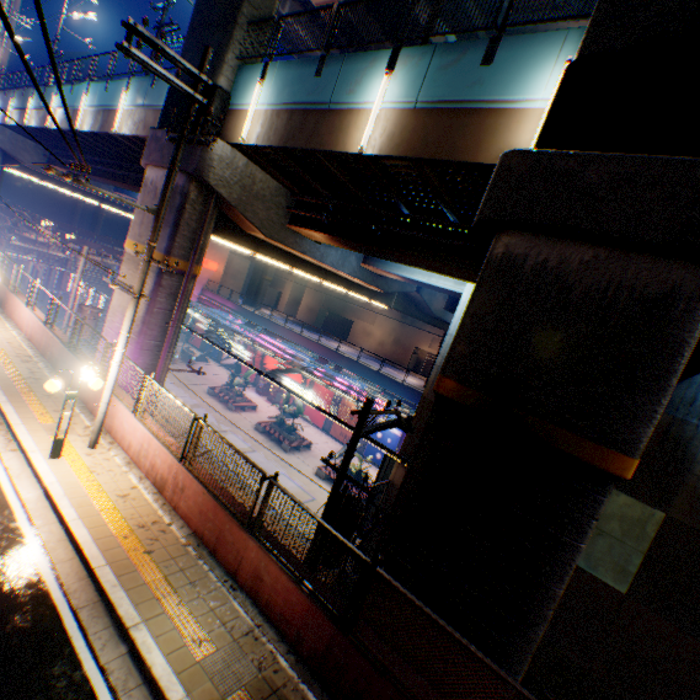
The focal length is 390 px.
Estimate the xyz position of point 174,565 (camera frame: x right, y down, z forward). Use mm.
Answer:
(-3331, 4080, 7379)

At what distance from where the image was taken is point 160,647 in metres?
5.80

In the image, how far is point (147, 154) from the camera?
1485 cm

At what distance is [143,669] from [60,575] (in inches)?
90.9

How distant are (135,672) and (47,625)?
153cm

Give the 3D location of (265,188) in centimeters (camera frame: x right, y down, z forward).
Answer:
(-318, -602, 1488)

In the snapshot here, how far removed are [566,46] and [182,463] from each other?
11.5m

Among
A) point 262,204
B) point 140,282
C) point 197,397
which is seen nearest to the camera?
point 140,282

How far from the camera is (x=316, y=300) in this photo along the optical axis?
65837mm

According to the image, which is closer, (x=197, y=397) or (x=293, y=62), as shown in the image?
(x=293, y=62)

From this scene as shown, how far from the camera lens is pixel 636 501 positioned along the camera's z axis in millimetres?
12894

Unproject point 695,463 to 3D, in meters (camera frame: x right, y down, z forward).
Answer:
(10.79, 3.54, 12.18)

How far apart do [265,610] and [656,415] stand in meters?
7.10

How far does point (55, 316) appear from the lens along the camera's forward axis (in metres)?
14.7

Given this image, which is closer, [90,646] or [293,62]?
[90,646]

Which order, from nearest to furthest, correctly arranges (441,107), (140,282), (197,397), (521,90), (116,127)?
1. (521,90)
2. (441,107)
3. (140,282)
4. (116,127)
5. (197,397)

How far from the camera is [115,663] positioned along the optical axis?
5558 mm

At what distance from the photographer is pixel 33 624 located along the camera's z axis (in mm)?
5702

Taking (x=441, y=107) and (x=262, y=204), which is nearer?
(x=441, y=107)

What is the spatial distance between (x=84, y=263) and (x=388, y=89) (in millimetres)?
16401

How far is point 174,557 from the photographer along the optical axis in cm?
755

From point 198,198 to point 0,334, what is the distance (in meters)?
9.56

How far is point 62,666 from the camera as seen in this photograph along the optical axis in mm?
5310
